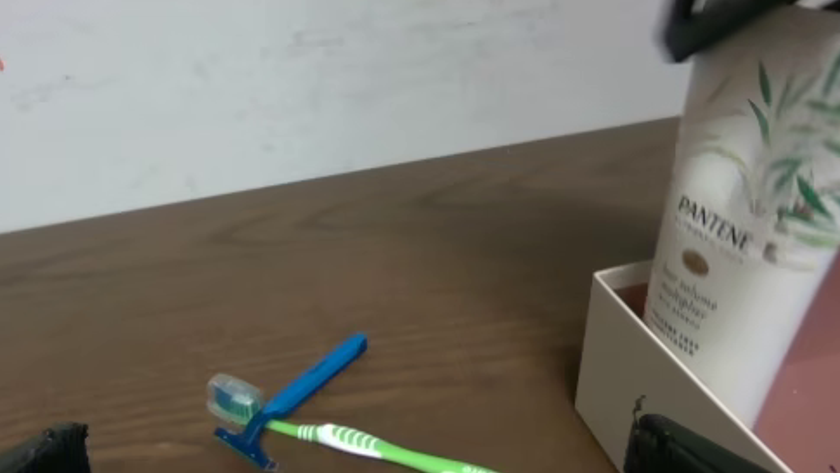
Camera view: the white Pantene tube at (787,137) left or right of the gripper?
right

How far away along the pointing direction is the green toothbrush from the gripper fingertips?
about 179 millimetres

teleop check: sideways distance from claw to the blue plastic razor?
left: 20 millimetres

How far to go forward till I'm level with the white Pantene tube?
about 103 millimetres

